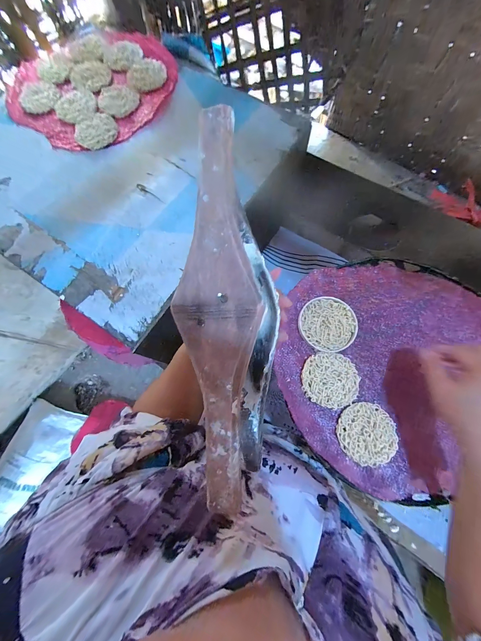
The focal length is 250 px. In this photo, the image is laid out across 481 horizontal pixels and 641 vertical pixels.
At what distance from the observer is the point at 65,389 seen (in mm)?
1343

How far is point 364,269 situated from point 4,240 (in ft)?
1.987

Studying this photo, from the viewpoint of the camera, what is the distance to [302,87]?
1.881 ft

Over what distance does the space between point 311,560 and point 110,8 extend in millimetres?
1210

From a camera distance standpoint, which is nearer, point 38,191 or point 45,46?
point 38,191

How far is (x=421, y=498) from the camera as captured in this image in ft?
1.063

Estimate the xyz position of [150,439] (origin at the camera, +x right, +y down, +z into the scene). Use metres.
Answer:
(-0.088, 0.116, 0.242)

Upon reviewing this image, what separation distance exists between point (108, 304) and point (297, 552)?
0.376 m

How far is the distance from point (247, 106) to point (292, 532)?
0.674m

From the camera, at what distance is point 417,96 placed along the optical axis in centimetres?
50.3

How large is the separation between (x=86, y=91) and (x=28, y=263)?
38.7 cm

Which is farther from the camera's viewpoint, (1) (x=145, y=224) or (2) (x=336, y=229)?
(2) (x=336, y=229)

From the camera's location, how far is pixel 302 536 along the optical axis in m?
0.242

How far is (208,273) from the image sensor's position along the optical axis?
16.2 cm

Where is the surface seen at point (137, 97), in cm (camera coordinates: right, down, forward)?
(-20.2, -43.7, 48.9)

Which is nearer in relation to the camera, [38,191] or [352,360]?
[352,360]

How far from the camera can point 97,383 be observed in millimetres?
1324

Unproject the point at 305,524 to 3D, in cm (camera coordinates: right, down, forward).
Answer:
(6.5, 20.6, 25.2)

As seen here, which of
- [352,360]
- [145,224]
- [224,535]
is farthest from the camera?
[145,224]

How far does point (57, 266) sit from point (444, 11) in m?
0.736

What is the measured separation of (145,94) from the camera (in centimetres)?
48.9

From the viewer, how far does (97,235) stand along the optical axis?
0.421 meters

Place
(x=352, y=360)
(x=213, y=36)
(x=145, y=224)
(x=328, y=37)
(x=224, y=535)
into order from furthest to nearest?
(x=213, y=36)
(x=328, y=37)
(x=145, y=224)
(x=352, y=360)
(x=224, y=535)
